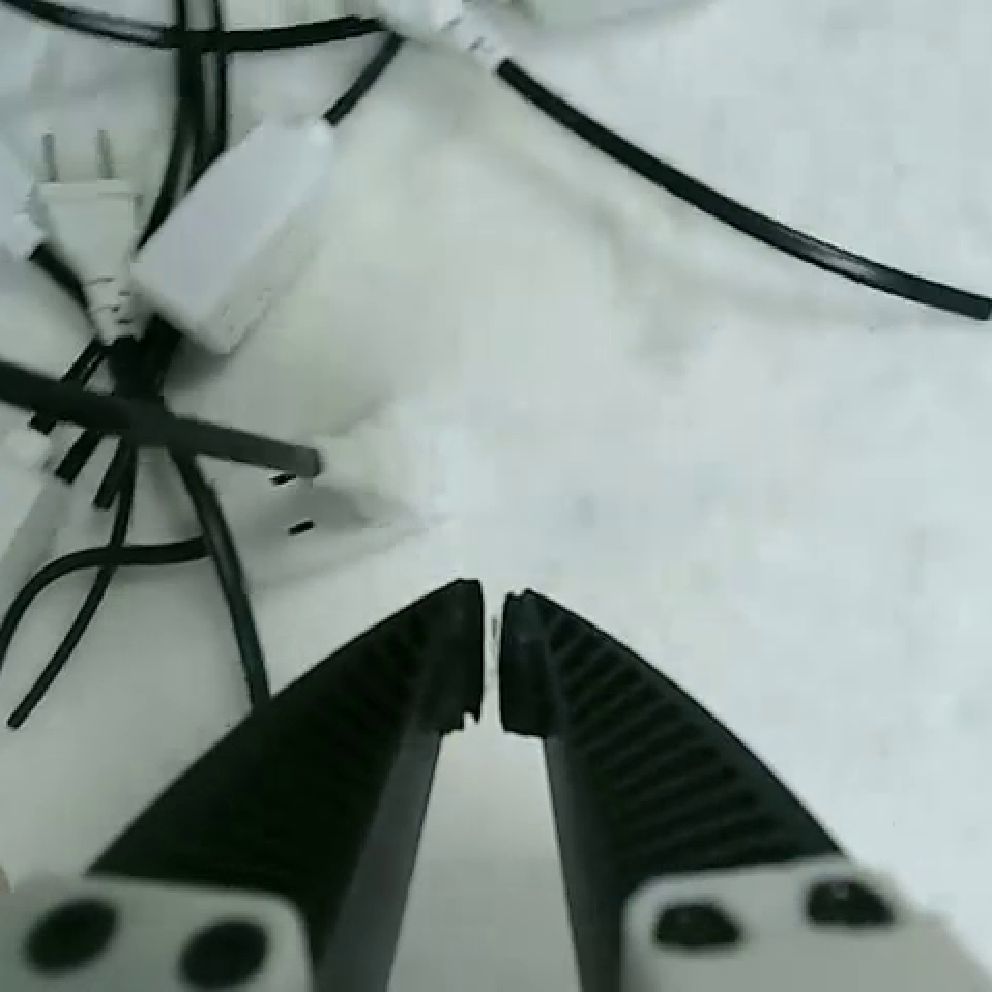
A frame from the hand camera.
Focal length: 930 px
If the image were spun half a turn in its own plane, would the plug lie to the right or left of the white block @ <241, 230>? right
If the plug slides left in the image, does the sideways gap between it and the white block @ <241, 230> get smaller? no
